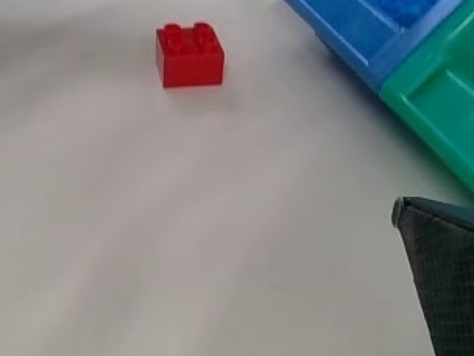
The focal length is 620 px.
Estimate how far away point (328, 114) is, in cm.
29.9
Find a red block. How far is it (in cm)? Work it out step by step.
Pixel: (191, 53)
Edges: (158, 56), (224, 53)
Size in the image = sqrt((224 - 158)^2 + (56 - 53)^2) = 66 px
Physical size ≈ 3.3 cm
Depth = focal length * physical size / size in the image = 620 * 3.3 / 66 = 31.0 cm
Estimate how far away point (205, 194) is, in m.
0.255
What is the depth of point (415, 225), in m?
0.097
